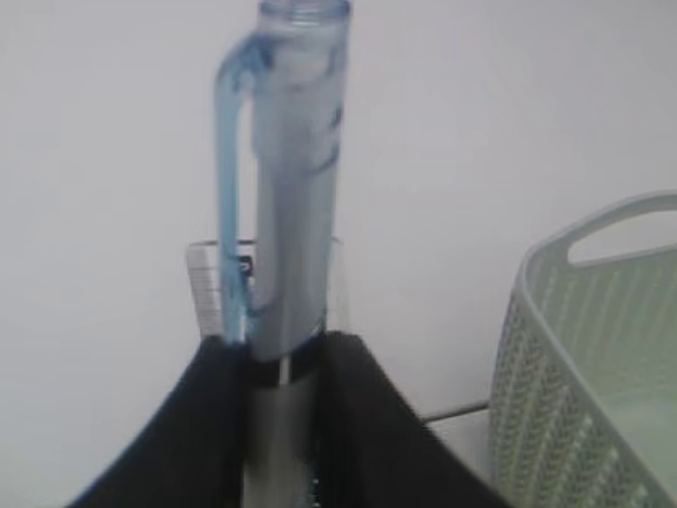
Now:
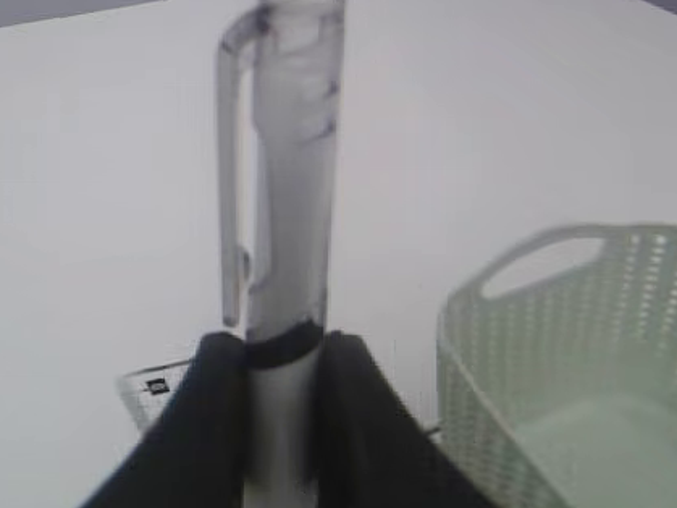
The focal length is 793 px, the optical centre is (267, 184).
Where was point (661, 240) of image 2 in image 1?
out of view
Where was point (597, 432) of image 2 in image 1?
[656, 438]
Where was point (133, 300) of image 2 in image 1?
[147, 212]
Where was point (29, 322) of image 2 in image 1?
[29, 216]
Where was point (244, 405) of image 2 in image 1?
on the gripper
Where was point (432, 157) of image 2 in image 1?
[489, 121]
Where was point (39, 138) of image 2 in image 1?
[64, 31]
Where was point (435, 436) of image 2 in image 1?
[473, 412]
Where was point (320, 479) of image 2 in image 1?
on the gripper
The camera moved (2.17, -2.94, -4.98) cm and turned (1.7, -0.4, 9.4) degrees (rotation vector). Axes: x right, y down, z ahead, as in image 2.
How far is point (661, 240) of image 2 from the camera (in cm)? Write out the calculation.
In image 1: out of view, so can't triangulate
Depth ≈ 35.4 cm
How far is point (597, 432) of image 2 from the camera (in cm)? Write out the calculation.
In image 1: (656, 438)
Lens distortion: small
Without the rotation = (656, 438) rotated by (-1.7, 0.4, -9.4) degrees = (705, 396)
Shift in x = 705 - 597 = 108 px
Pixels from centre = 705 - 267 = 438 px
Depth = (focal length * move right - pixels from centre * move ahead) / shift = (793 * 2.17 - 438 * (-4.98)) / 108 = (1720.81 - (-2181.24)) / 108 = 3902.05 / 108 = 36.1 cm
